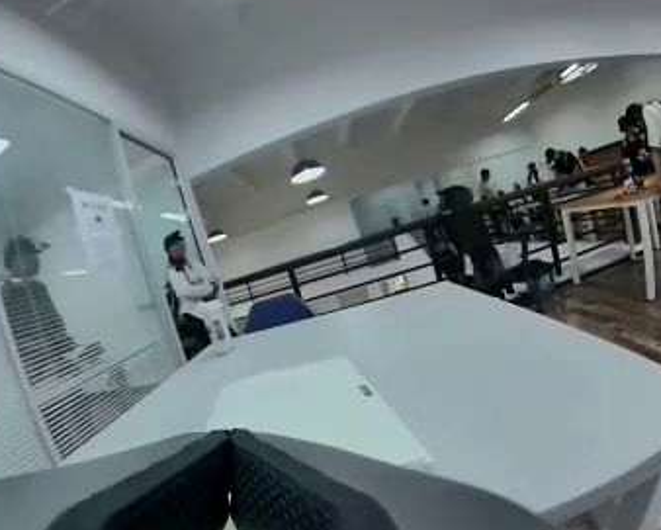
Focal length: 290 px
Question: Say how far the point at (120,28) is from the point at (261,413). (in cm)
Answer: 305.3

Question: whats closer to the camera the point at (67,263) or the point at (464,442)
Answer: point at (464,442)

Question: Which is the closer of the two, the point at (261,413) or the point at (380,106)?
Answer: point at (261,413)

Question: Is it the point at (403,452) or the point at (120,28) that's farther from the camera?
Answer: point at (120,28)

